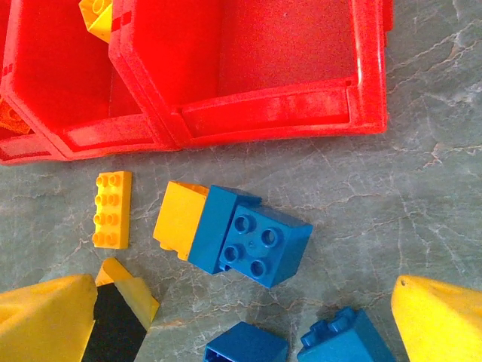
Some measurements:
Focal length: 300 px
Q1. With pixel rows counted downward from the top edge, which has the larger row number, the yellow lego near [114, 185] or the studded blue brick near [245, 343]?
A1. The studded blue brick

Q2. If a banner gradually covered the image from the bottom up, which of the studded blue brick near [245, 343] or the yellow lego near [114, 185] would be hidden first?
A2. The studded blue brick

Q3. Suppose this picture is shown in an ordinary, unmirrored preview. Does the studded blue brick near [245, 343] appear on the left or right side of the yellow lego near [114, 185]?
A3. Right

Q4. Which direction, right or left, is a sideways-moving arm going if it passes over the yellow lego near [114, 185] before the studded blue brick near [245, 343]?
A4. Right

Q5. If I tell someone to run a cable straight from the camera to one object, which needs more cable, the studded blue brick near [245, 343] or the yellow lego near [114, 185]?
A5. The yellow lego

